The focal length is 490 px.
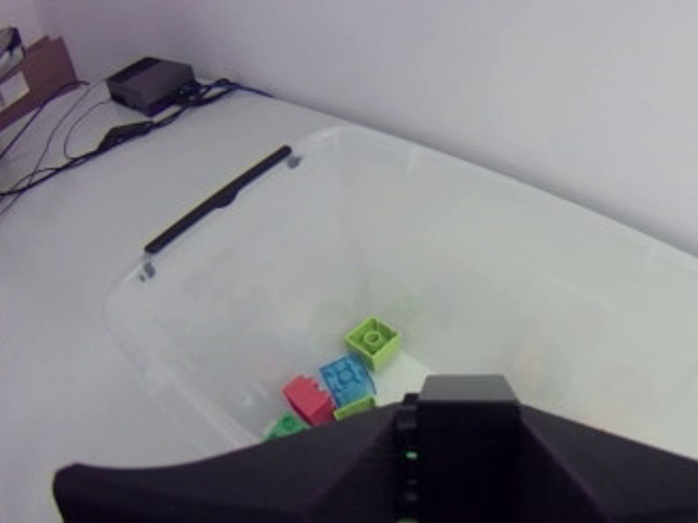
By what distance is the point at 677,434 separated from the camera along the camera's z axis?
0.195 m

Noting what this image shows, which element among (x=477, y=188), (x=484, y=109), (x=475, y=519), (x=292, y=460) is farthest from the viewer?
(x=484, y=109)

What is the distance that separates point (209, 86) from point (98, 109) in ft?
1.111

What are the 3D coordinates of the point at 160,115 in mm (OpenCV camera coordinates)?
(-362, -268, 831)

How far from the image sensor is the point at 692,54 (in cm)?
30.8

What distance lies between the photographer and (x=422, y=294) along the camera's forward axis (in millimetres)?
326

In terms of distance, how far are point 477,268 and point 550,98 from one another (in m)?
0.275

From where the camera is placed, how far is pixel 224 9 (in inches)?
29.49

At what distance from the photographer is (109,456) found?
362mm

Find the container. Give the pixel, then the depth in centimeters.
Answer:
[226, 247], 27.5 centimeters

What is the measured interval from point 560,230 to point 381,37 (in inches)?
17.02

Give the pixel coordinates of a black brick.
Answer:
(464, 422)

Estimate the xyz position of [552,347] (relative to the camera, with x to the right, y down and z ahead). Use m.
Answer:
(0.118, 0.051, 0.263)

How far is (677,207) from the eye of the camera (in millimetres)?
402

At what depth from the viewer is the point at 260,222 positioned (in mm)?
287

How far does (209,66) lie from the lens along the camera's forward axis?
0.898 m

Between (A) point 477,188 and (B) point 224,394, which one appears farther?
(B) point 224,394

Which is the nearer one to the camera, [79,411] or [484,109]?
[79,411]

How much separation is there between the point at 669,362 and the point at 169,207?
1.894 ft
